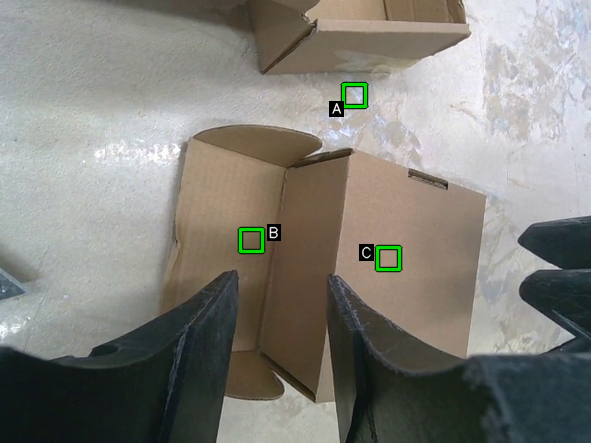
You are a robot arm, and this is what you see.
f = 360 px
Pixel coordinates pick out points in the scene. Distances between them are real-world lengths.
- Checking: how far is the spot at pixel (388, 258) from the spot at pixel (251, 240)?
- 2.9 in.
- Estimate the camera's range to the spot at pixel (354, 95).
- 9.2 in.
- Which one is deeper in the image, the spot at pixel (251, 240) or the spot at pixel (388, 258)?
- The spot at pixel (251, 240).
